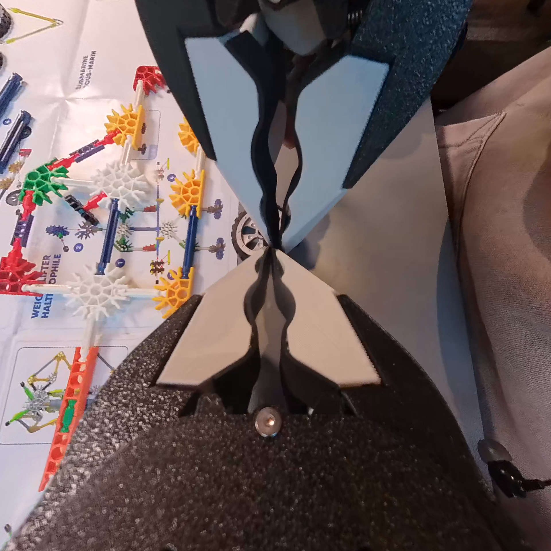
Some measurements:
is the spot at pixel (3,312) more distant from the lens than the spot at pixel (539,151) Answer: Yep.
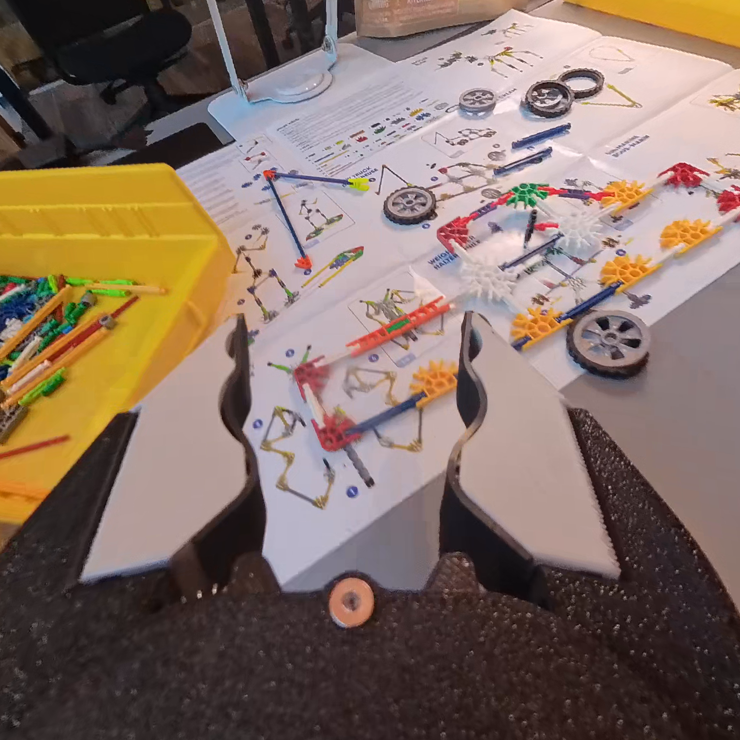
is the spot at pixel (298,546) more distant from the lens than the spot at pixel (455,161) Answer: Nope.
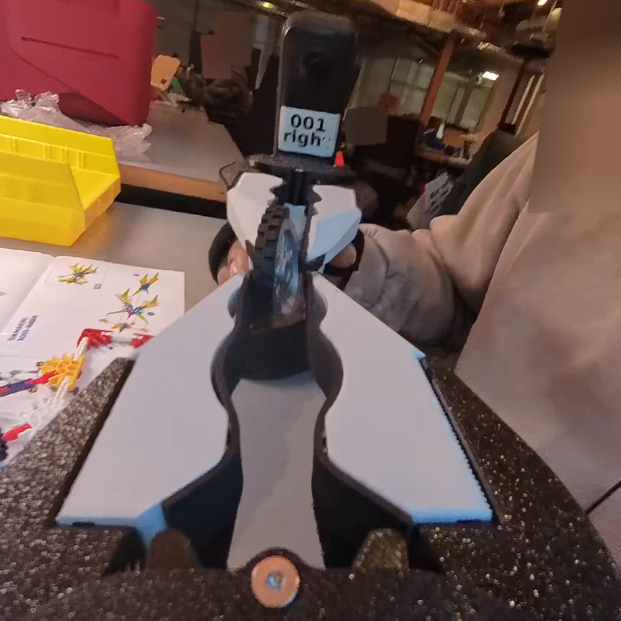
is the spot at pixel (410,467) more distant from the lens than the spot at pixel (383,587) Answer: Yep.
